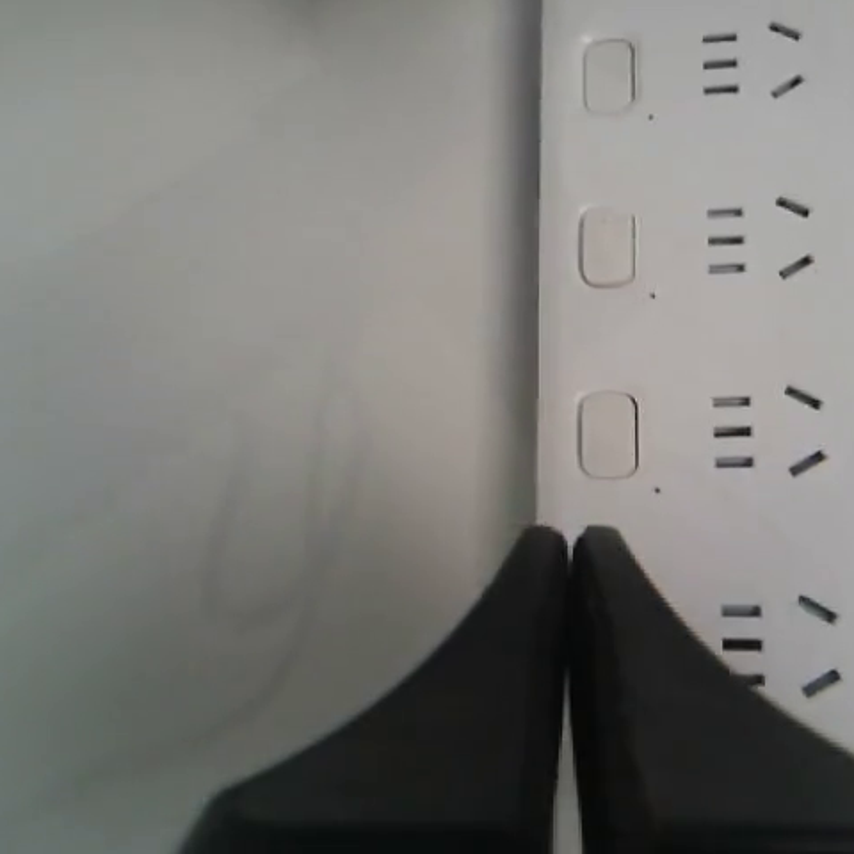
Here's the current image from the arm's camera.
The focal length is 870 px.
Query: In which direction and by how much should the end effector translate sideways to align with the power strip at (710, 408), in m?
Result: right by 0.030 m
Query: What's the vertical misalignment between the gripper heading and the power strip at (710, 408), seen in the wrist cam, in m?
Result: up by 0.010 m
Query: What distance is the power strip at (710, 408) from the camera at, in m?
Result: 0.173 m
